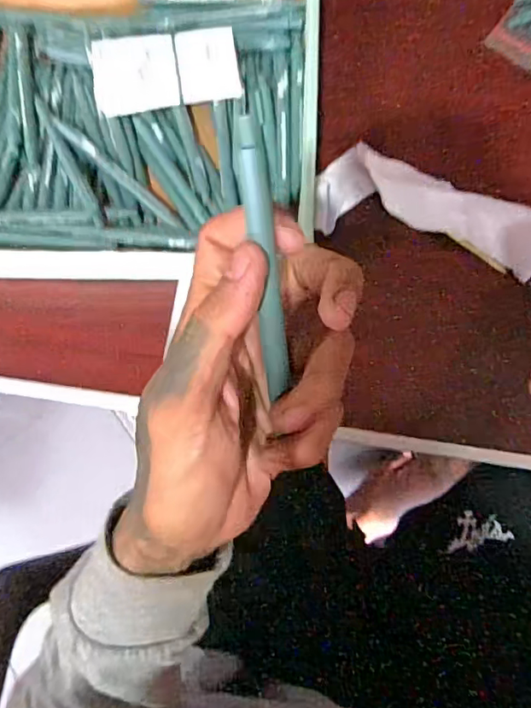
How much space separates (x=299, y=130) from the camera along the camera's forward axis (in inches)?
16.08

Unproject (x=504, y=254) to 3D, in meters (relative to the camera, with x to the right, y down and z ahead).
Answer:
(0.174, -0.074, 0.395)

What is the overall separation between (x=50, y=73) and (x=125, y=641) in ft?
1.41

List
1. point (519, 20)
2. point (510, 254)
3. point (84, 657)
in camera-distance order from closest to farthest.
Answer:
point (84, 657) → point (510, 254) → point (519, 20)

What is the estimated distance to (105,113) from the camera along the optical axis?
0.42 m

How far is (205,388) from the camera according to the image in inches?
7.43

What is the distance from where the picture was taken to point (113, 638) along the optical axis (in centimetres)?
24.8

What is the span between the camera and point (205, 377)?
0.19 metres

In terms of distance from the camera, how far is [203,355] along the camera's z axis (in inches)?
7.37

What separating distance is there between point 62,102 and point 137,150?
0.08 meters

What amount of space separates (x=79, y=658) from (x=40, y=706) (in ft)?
0.20

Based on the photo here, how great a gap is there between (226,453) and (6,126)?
1.225 ft

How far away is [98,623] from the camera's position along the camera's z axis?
9.67 inches

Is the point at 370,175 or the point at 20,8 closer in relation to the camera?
the point at 370,175

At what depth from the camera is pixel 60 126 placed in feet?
1.36

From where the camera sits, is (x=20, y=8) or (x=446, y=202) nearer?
(x=446, y=202)

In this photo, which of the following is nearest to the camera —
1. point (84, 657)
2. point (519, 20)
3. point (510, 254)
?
point (84, 657)

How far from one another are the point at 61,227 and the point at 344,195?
0.22 metres

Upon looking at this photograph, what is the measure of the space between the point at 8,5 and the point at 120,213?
23.2 centimetres

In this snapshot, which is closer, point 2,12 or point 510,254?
point 510,254

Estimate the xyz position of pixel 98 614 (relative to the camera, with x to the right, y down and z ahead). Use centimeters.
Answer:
(-7.6, 11.7, 24.5)

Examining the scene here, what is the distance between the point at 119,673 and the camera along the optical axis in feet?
0.83

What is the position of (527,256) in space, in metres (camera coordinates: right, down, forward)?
(0.190, -0.072, 0.394)
